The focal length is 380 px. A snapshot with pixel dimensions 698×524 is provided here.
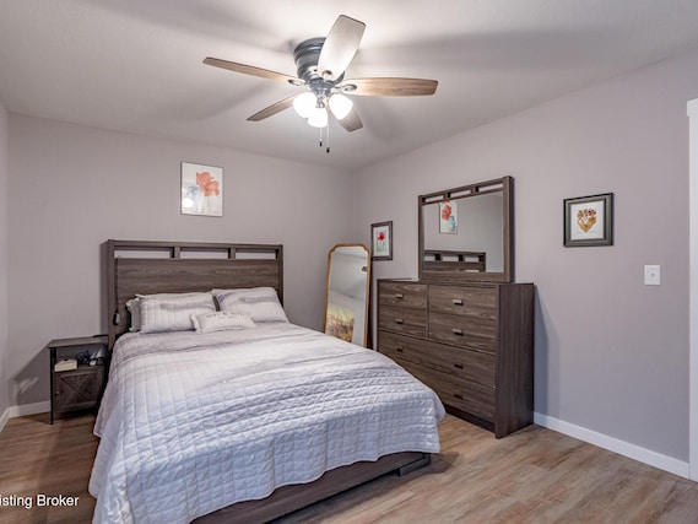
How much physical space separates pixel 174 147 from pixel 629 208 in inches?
149

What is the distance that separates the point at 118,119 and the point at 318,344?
99.5 inches

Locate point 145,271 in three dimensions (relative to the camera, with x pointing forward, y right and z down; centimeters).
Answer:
(339, -188, 9)

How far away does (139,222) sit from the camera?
11.4ft

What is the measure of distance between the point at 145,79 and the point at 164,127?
35.7 inches

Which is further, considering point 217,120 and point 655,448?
point 217,120

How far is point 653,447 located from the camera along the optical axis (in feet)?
7.84

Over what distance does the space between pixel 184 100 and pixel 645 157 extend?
3127mm

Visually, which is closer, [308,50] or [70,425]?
[308,50]

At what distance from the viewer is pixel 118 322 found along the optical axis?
10.6 feet

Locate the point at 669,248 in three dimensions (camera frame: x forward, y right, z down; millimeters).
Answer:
(2323, 1898, -80)

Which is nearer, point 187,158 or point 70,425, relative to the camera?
point 70,425

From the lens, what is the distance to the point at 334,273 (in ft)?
14.9

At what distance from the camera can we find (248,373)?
1941mm

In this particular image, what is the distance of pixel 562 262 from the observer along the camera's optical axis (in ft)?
9.29

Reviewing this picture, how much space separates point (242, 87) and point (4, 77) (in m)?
1.53

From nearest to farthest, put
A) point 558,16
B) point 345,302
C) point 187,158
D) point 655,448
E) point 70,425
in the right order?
point 558,16 < point 655,448 < point 70,425 < point 187,158 < point 345,302

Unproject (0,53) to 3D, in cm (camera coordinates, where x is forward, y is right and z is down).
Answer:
(210, -202, -121)

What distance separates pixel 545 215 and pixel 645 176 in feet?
2.14

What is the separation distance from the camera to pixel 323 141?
3688 mm

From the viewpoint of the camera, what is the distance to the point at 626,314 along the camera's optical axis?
2506 millimetres

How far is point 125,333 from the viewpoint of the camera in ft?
10.7

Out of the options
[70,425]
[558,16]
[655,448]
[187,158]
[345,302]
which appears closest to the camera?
[558,16]
